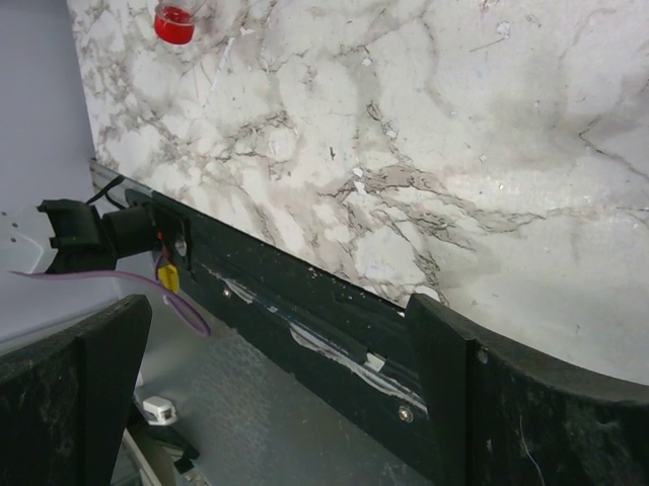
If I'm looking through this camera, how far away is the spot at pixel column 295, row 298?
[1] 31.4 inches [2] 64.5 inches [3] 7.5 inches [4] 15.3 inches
[4]
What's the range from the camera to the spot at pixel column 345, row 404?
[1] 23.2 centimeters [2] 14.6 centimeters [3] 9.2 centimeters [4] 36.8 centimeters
[4]
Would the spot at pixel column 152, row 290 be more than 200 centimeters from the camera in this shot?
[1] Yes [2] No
[2]
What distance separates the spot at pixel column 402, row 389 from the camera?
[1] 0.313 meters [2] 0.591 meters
[1]
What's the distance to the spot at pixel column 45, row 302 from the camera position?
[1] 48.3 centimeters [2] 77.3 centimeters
[2]
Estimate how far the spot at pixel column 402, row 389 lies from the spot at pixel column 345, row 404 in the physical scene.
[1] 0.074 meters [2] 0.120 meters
[1]
